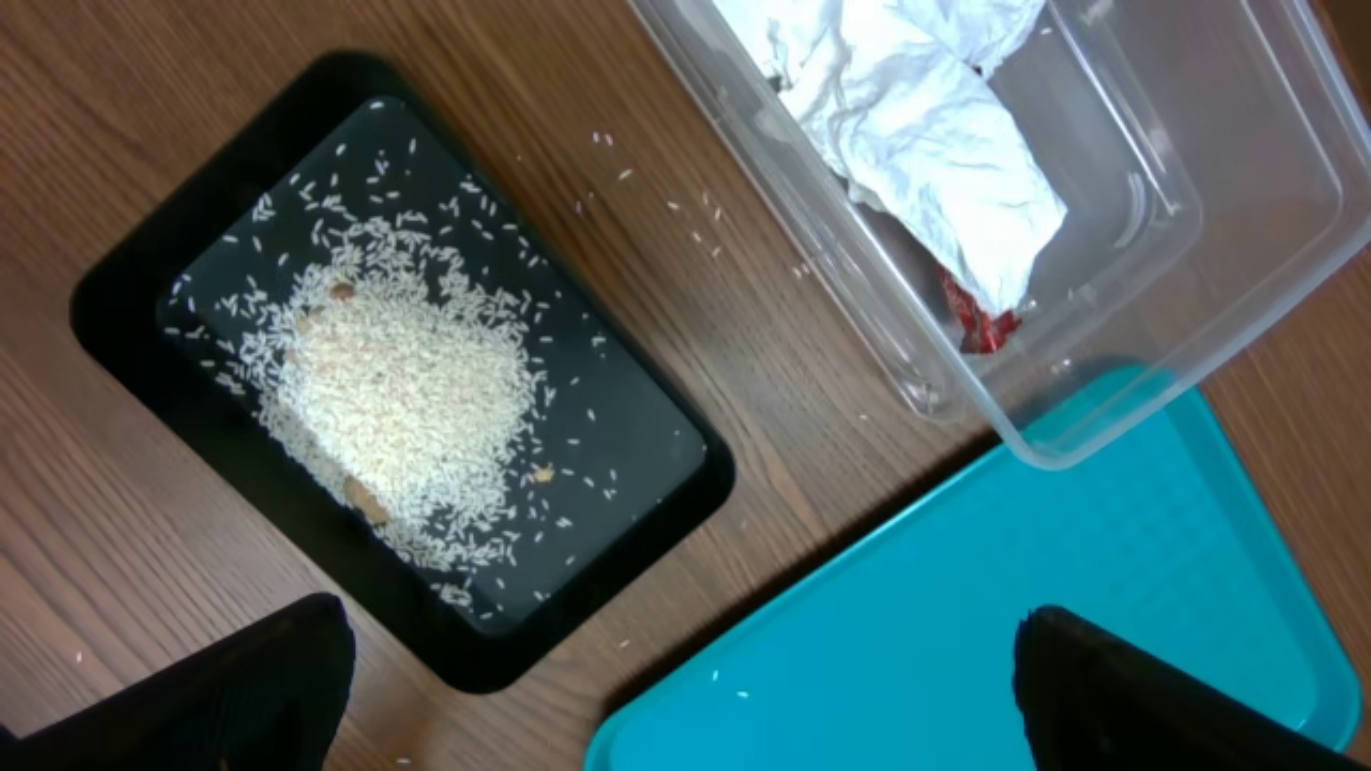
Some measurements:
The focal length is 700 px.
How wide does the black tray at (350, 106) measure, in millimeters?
189 mm
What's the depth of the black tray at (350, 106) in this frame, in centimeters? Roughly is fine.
33 cm
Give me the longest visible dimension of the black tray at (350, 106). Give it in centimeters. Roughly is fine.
28 cm
